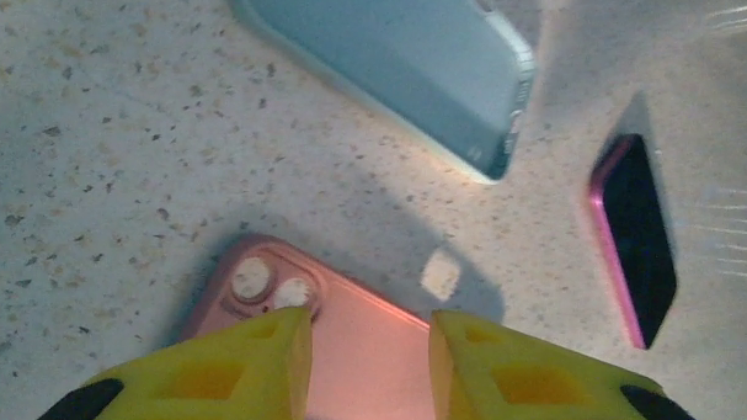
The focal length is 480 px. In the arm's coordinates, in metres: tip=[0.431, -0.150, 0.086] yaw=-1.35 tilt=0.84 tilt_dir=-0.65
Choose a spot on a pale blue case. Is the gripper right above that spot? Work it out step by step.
Pale blue case: at (380, 17)
Where the gripper would land: (219, 274)
Gap right in the picture ≈ 0.062 m
Gap up in the picture ≈ 0.092 m
Picture right, in the arm's axes = (cos(yaw), sin(yaw)) = (cos(-1.35), sin(-1.35)) = (0.219, -0.976)
Picture up, in the arm's axes = (-sin(yaw), cos(yaw)) = (0.976, 0.219)
Move = gap right * picture right + gap up * picture up = 0.062 * (0.219, -0.976) + 0.092 * (0.976, 0.219) = (0.103, -0.040) m
Target = tip + move = (0.431, -0.150) + (0.103, -0.040) = (0.534, -0.190) m
Length of the move = sqrt(0.103^2 + (-0.040)^2) = 0.110 m
Lined up (within 0.02 m)? 0.110 >= 0.02, so no
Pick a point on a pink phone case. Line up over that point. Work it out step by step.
Pink phone case: at (624, 142)
Where the gripper would land: (219, 274)
Gap right in the picture ≈ 0.266 m
Gap up in the picture ≈ 0.051 m
Picture right, in the arm's axes = (cos(yaw), sin(yaw)) = (cos(-1.35), sin(-1.35)) = (0.219, -0.976)
Picture up, in the arm's axes = (-sin(yaw), cos(yaw)) = (0.976, 0.219)
Move = gap right * picture right + gap up * picture up = 0.266 * (0.219, -0.976) + 0.051 * (0.976, 0.219) = (0.108, -0.248) m
Target = tip + move = (0.431, -0.150) + (0.108, -0.248) = (0.539, -0.398) m
Length of the move = sqrt(0.108^2 + (-0.248)^2) = 0.270 m
Lined up to begin with (within 0.02 m)? 0.270 >= 0.02, so no
